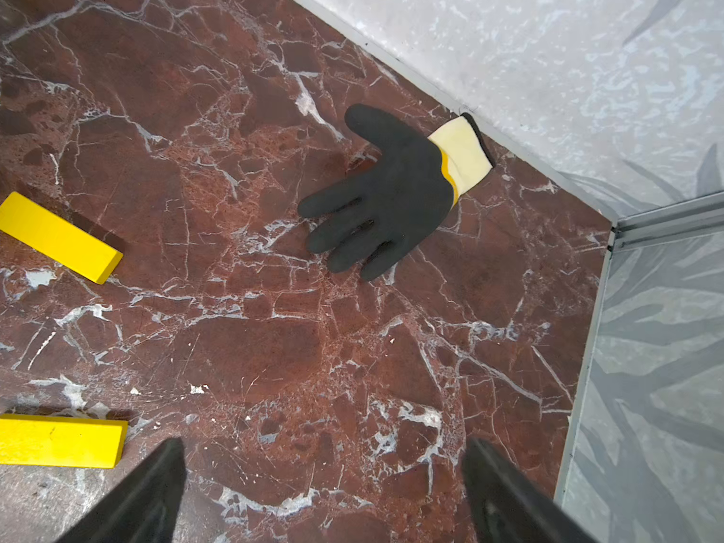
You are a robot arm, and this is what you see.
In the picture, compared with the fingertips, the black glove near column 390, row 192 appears higher.
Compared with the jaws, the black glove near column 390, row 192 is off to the right.
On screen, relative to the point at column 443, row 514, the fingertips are higher.
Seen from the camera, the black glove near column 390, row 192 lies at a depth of 337 millimetres.
